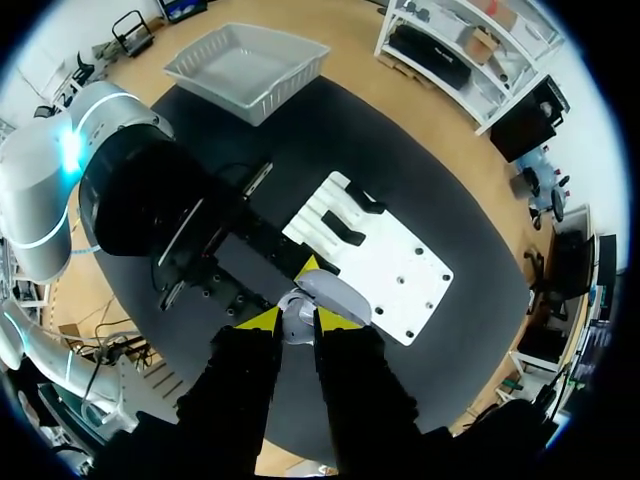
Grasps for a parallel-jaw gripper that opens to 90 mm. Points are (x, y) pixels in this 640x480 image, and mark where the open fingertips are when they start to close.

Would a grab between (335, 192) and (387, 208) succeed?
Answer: Yes

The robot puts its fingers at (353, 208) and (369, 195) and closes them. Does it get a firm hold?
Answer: Yes

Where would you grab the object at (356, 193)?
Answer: [[354, 211], [368, 192]]

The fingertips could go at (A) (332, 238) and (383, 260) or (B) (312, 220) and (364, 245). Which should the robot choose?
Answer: B

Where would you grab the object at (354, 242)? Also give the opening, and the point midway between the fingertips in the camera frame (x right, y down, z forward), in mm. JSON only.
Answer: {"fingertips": [[332, 241], [348, 219]], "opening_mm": 43, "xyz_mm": [51, -5, 320]}

